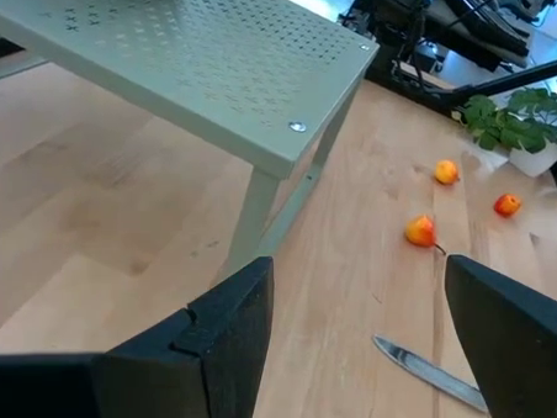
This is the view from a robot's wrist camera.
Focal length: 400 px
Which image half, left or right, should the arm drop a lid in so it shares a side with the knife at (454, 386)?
right
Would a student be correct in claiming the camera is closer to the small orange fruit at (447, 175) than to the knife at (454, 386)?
no
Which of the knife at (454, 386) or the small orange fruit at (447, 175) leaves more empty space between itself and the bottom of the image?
the small orange fruit
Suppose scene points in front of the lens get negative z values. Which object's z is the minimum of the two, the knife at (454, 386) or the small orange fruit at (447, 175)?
the small orange fruit
